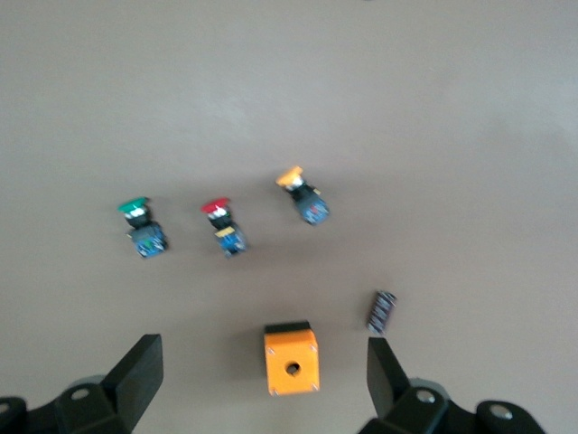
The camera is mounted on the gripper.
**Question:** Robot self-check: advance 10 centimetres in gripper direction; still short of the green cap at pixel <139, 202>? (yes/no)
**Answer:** yes

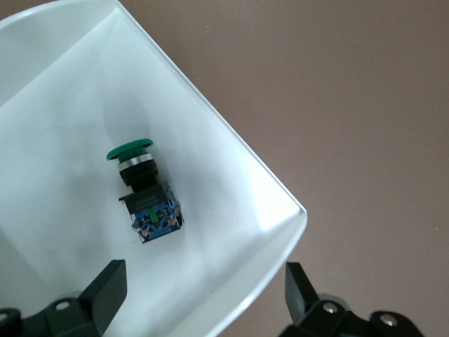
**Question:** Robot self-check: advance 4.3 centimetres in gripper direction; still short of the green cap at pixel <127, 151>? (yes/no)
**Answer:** yes

